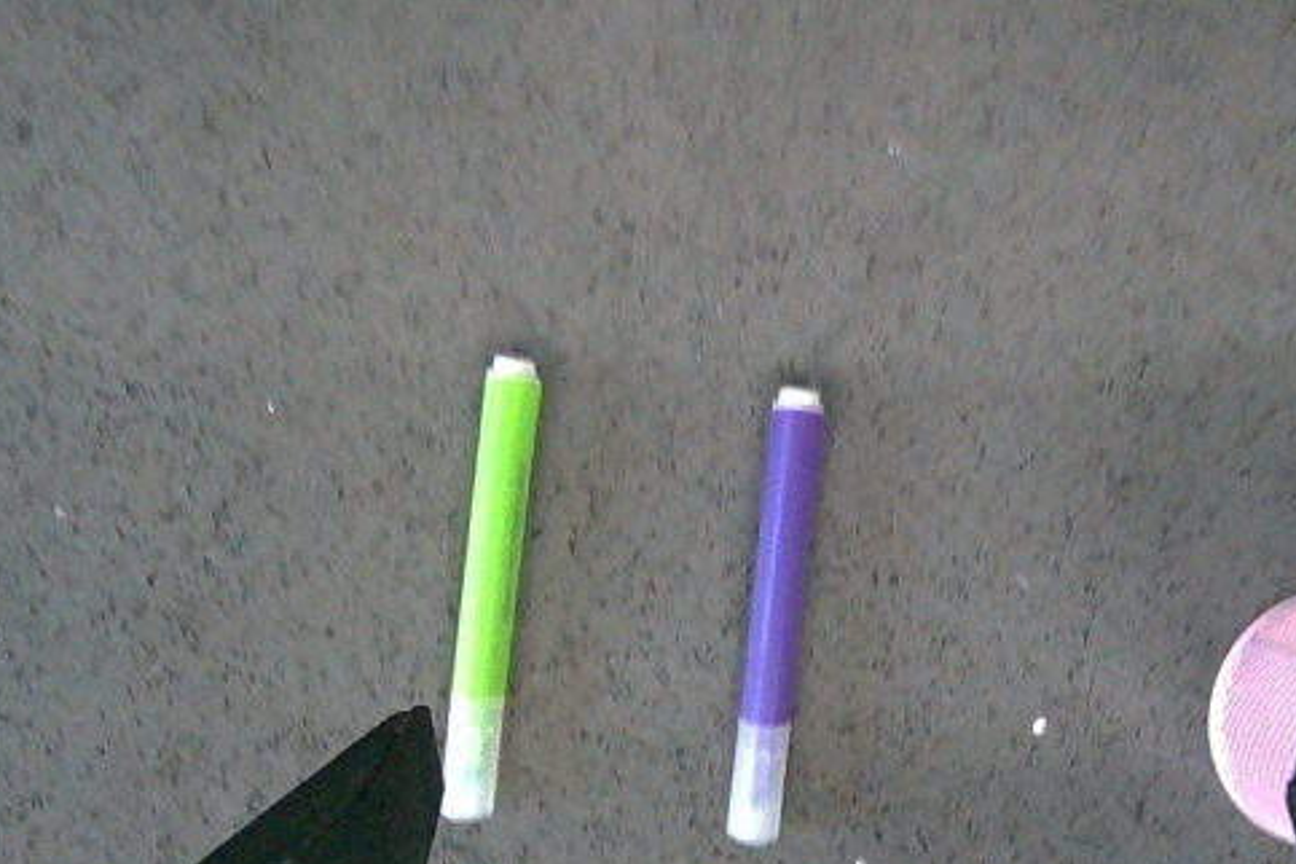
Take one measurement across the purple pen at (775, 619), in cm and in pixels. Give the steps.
Real span ≈ 13.2 cm
Opposite edges: (751, 844), (801, 391)
Span in the image = √((801 − 751)² + (844 − 391)²) = 456 px
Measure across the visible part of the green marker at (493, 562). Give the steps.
Real span ≈ 13.1 cm
Opposite edges: (465, 818), (516, 357)
Span in the image = √((516 − 465)² + (818 − 357)²) = 464 px
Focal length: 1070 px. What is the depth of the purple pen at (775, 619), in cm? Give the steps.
Distance from the camera = focal length × real span ÷ span in the image = 1070 × 13.2 ÷ 456 = 31.0 cm
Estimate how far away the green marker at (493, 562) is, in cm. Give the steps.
Distance from the camera = focal length × real span ÷ span in the image = 1070 × 13.1 ÷ 464 = 30.2 cm
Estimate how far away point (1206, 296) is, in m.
0.324
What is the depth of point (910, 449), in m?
0.319
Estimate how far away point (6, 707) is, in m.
0.302
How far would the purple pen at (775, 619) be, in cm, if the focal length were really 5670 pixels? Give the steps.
Distance from the camera = focal length × real span ÷ span in the image = 5670 × 13.2 ÷ 456 = 164.1 cm
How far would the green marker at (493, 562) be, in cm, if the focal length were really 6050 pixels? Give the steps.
Distance from the camera = focal length × real span ÷ span in the image = 6050 × 13.1 ÷ 464 = 170.8 cm
